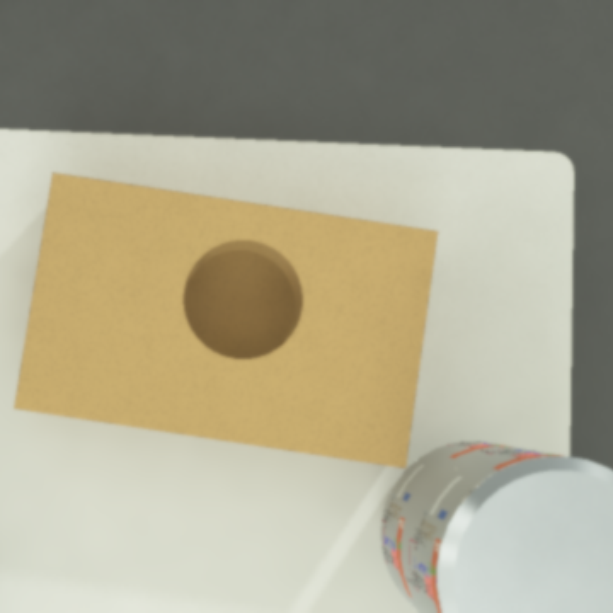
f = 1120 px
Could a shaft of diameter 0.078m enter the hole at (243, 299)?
No

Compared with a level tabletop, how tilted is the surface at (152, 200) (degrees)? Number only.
0

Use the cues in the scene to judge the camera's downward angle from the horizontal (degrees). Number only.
83

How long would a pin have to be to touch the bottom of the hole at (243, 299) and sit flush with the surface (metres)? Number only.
0.031

